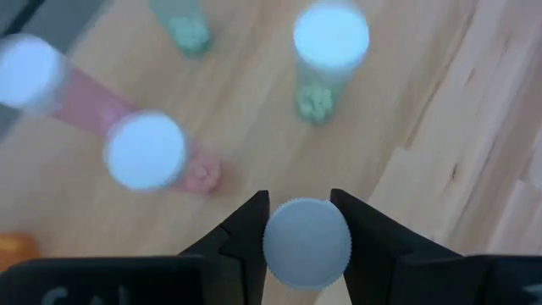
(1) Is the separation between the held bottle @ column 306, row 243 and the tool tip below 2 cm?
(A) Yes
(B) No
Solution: (B) No
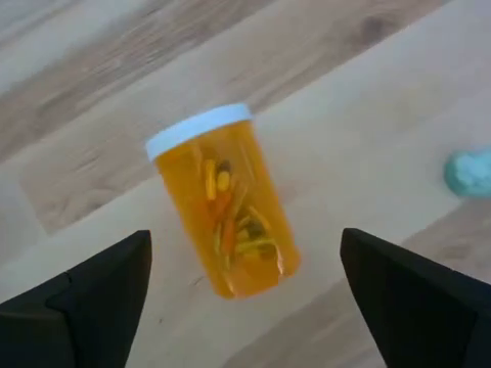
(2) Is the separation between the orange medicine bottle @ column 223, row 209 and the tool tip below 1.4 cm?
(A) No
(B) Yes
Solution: (A) No
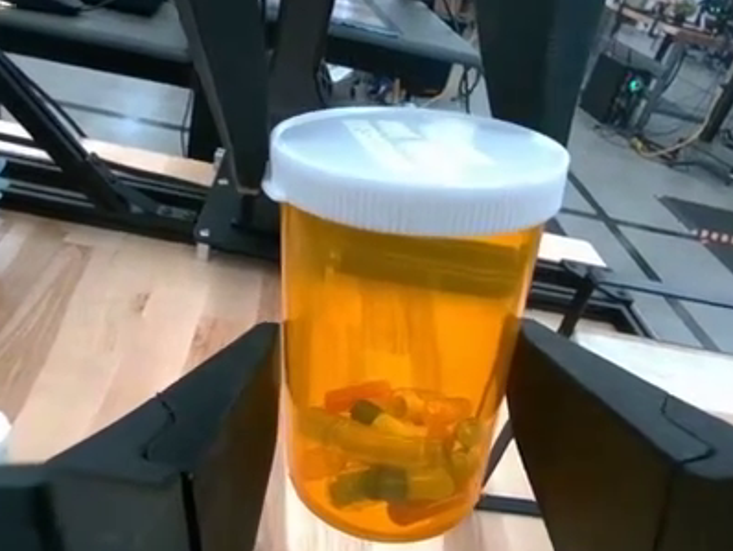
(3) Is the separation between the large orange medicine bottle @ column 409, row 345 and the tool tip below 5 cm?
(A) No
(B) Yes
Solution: (B) Yes
